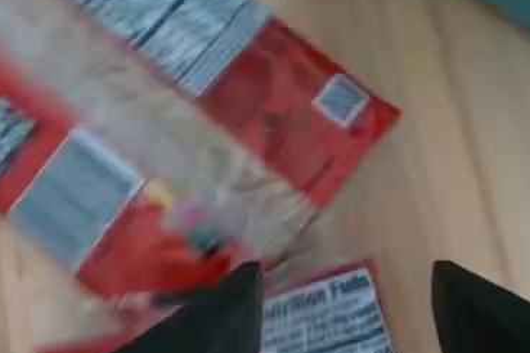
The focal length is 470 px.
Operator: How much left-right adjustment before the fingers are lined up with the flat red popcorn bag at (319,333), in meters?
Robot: Left 0.007 m.
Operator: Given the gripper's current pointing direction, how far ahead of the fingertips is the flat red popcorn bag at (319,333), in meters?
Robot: 0.022 m.
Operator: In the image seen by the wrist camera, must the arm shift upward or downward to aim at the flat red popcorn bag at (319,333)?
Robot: Down.
